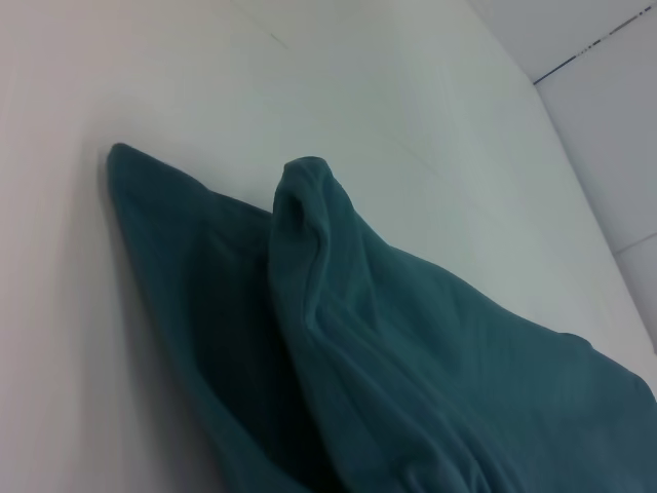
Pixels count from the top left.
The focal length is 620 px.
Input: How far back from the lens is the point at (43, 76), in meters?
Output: 0.222 m
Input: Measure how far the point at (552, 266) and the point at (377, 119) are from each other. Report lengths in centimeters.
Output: 30.6 cm
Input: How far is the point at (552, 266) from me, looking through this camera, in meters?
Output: 0.664 m
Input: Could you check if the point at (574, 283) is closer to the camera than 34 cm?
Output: no
